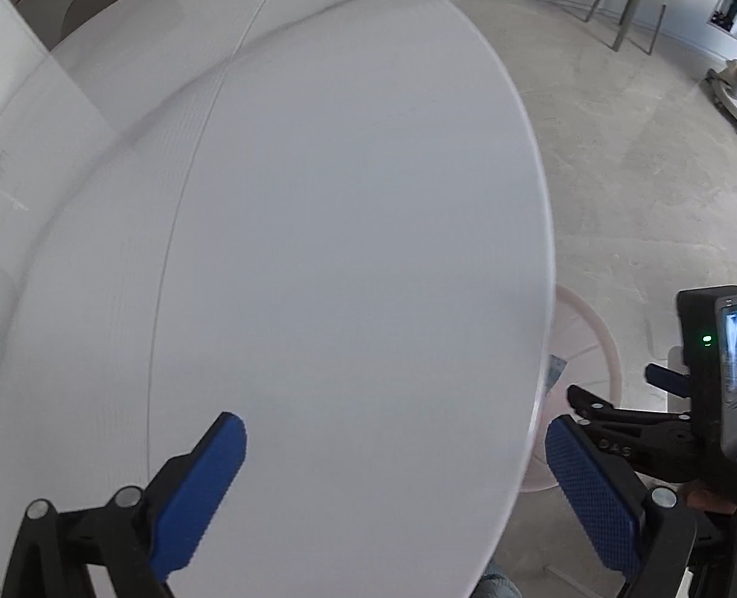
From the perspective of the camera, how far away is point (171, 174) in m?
0.23

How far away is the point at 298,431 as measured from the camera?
6.64 inches

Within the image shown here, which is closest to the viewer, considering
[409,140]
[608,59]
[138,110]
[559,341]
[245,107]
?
[409,140]

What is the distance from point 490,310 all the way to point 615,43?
2.02m

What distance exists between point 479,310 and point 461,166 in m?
0.09

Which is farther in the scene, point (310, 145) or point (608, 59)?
point (608, 59)

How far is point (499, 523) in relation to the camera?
14.4cm

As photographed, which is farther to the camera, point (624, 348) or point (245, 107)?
point (624, 348)

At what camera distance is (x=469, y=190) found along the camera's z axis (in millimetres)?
197

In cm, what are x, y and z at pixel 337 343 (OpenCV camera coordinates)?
(-1.5, 2.2, 17.9)

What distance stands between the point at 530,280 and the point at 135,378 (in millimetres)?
230

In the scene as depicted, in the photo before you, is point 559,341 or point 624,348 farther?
point 624,348

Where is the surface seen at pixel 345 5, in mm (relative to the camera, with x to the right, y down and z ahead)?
(-29, -289, 279)

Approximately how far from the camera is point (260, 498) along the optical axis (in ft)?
0.53

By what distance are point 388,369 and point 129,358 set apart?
0.518ft

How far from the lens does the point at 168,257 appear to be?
0.21 meters

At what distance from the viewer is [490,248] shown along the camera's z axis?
7.27 inches

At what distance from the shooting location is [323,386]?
174 millimetres

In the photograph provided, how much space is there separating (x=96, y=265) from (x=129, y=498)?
0.22 m

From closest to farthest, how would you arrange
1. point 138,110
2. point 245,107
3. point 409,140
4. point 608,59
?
point 409,140, point 245,107, point 138,110, point 608,59

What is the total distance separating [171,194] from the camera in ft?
0.74

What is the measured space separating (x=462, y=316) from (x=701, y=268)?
1.29 m

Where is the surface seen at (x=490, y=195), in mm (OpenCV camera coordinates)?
(67, -59, 194)
